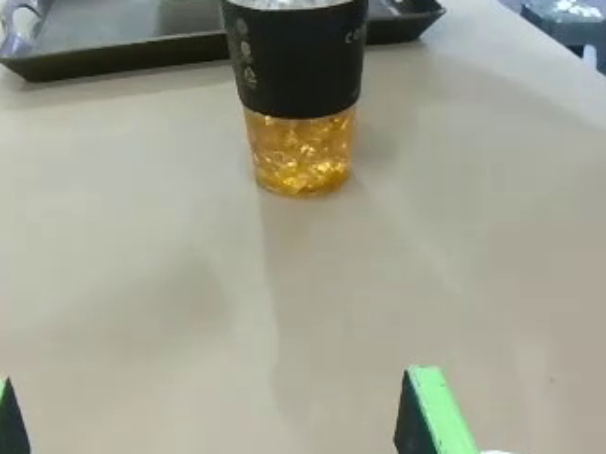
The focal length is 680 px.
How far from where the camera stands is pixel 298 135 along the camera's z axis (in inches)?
13.59

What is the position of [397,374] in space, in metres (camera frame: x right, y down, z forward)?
(0.038, 0.059, 0.265)

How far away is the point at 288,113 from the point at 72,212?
5.36 inches

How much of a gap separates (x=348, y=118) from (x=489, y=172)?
0.310 ft

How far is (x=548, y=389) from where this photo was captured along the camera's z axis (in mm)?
253

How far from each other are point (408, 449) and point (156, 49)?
18.14 inches

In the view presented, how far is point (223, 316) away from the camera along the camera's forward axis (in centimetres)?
29.6

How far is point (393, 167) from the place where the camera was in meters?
0.40

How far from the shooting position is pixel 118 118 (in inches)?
18.13

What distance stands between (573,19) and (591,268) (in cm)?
202.4

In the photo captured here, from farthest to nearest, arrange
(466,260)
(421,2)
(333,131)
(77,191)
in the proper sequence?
(421,2) → (77,191) → (333,131) → (466,260)

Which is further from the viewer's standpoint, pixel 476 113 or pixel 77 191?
pixel 476 113

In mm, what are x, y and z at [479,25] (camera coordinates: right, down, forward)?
(169, -189, 607)

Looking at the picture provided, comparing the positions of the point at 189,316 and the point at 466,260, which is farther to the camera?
the point at 466,260

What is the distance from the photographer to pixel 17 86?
520 millimetres

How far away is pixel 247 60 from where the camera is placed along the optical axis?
326mm

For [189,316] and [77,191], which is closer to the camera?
[189,316]

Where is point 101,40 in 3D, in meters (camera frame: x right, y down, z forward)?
(-0.185, -0.171, 0.589)

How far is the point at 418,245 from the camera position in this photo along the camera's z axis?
33.3 centimetres

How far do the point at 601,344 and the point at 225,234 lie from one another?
0.19m

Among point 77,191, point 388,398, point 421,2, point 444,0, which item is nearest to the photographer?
point 388,398

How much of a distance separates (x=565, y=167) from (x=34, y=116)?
0.37 metres

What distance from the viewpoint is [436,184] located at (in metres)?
0.38
